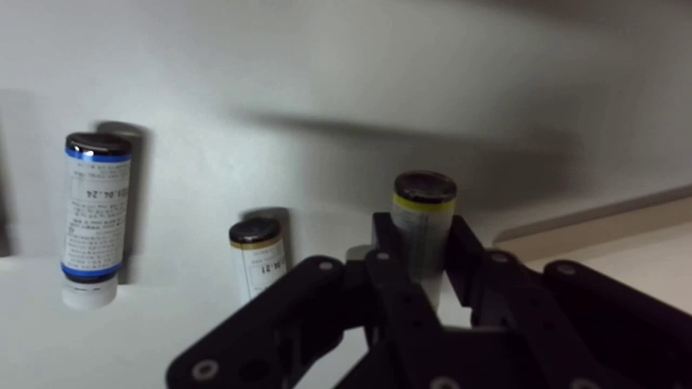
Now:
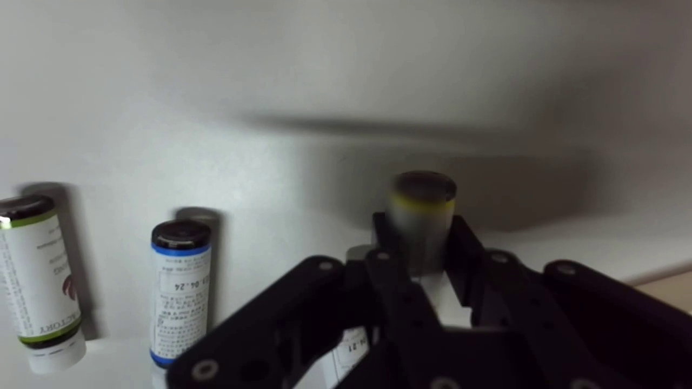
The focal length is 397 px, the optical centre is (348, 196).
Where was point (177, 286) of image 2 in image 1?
[89, 193]
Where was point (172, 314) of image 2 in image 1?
[83, 223]
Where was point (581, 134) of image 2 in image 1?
[495, 79]
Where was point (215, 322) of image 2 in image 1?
[134, 244]
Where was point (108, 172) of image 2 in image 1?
[28, 76]
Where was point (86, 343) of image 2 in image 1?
out of view
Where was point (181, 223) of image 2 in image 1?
[102, 135]
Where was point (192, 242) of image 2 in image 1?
[108, 150]
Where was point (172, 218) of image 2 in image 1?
[93, 130]
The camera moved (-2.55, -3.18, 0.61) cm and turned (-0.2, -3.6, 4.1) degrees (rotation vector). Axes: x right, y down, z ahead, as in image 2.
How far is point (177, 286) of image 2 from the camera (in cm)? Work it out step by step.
Match in image 1: (89, 193)
Lens distortion: small
Without the rotation = (89, 193) rotated by (0.2, 3.6, -4.1) degrees = (124, 209)
Parallax in y = 209 - 286 = -77 px
Pixels from centre = 209 - 196 = 13 px
Depth = (focal length · move down - pixels from centre · move ahead) / parallax = (397 · (-3.18) - 13 · 0.61) / (-77) = (-1262.46 - 7.93) / (-77) = -1270.39 / (-77) = 16.5 cm
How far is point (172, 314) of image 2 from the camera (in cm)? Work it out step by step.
Match in image 1: (83, 223)
Lens distortion: small
Without the rotation = (83, 223) rotated by (0.2, 3.6, -4.1) degrees = (120, 238)
Parallax in y = 238 - 314 = -76 px
Pixels from centre = 238 - 196 = 42 px
Depth = (focal length · move down - pixels from centre · move ahead) / parallax = (397 · (-3.18) - 42 · 0.61) / (-76) = (-1262.46 - 25.62) / (-76) = -1288.08 / (-76) = 16.9 cm
